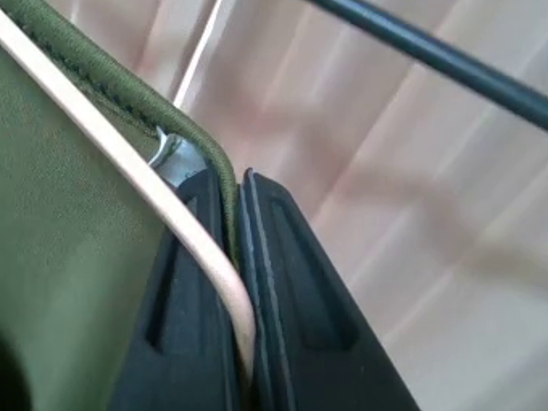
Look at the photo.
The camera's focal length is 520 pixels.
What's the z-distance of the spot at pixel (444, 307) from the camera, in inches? 31.9 in.
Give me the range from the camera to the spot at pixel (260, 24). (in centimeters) 68.5 cm.
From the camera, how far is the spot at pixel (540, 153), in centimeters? 66.8 cm.
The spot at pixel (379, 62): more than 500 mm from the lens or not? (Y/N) Y.
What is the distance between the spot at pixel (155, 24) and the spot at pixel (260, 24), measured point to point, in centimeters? 16.1 cm.
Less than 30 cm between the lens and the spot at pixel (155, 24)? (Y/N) N.
